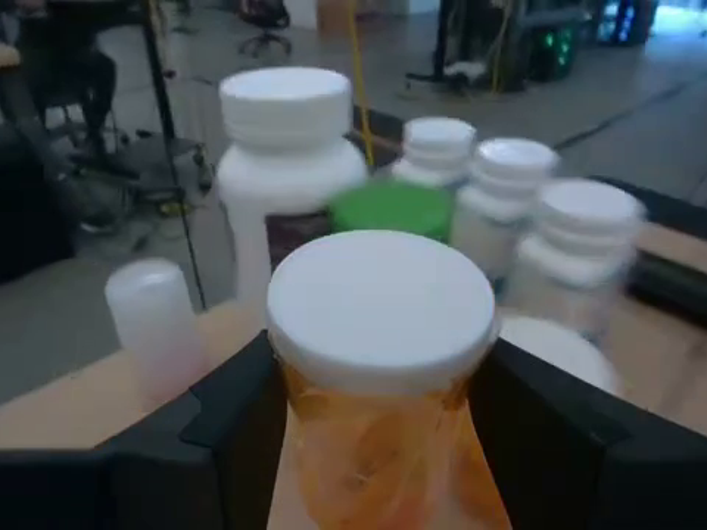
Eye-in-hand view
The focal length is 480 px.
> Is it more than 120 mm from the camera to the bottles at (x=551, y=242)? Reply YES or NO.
YES
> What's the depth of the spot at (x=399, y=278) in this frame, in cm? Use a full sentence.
Along the camera's viewing axis, the spot at (x=399, y=278) is 9.7 cm out.
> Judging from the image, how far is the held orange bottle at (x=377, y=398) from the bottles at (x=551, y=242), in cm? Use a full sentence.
The distance separating the held orange bottle at (x=377, y=398) and the bottles at (x=551, y=242) is roughly 15.2 cm.
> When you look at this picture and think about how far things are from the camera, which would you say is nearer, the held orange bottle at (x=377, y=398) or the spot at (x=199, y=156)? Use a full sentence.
Between the held orange bottle at (x=377, y=398) and the spot at (x=199, y=156), the one that comes first in depth is the held orange bottle at (x=377, y=398).
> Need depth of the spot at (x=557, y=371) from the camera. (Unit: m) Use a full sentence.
In camera coordinates, the spot at (x=557, y=371) has a depth of 0.082 m.
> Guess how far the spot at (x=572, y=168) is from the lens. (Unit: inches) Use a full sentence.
The spot at (x=572, y=168) is at a depth of 113.2 in.
